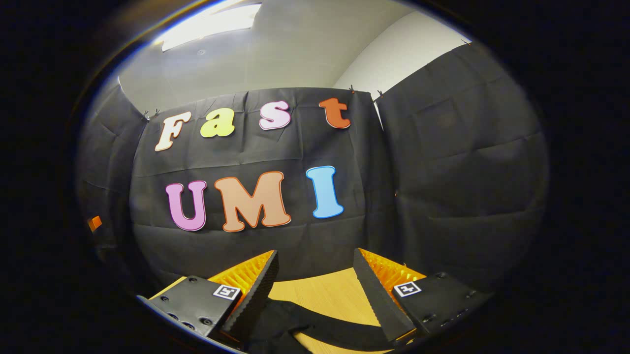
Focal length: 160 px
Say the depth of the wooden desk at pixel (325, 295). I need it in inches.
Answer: The depth is 20.8 inches.
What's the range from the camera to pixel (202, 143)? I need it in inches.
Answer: It's about 30.0 inches away.
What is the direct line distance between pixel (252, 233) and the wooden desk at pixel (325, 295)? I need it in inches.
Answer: Close to 18.7 inches.
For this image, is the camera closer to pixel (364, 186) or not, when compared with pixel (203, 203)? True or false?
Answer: false
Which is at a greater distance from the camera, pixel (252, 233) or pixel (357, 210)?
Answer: Pixel (357, 210) lies farther out.
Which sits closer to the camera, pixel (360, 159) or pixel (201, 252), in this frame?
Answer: Pixel (201, 252) is the nearer one.
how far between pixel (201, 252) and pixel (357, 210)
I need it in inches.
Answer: Approximately 35.8 inches.
